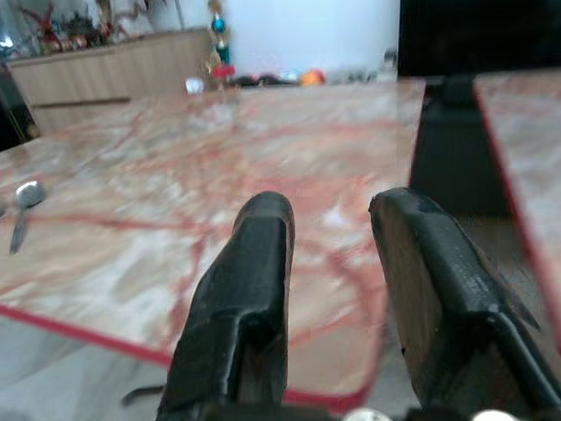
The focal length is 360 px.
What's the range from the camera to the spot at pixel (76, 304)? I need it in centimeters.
approximately 31.4 centimeters
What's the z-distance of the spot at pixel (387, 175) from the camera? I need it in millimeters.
approximately 486 millimeters
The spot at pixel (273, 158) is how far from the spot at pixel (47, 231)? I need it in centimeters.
approximately 32.5 centimeters
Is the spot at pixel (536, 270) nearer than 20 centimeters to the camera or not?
no
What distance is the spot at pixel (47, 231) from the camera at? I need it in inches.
approximately 17.1 inches
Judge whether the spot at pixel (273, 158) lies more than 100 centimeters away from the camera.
no
